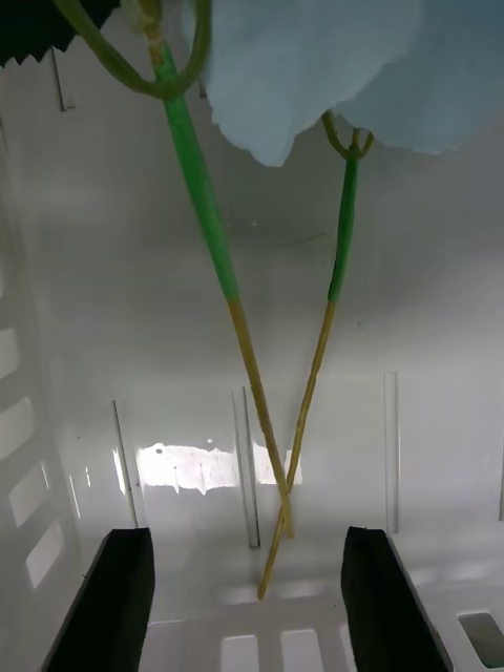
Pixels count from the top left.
Query: Tell me how far into the scene the point at (210,427) sits, measured from the camera.
Result: 16.7cm.
Query: How far do you reckon the point at (210,427) is from the point at (403,307)?
Result: 9.0cm.
Query: Along the viewing direction, how far away is the point at (126,193)?
Result: 14.7cm.
Query: Tell me the distance between the camera and the point at (224,318).
Result: 16.0cm.
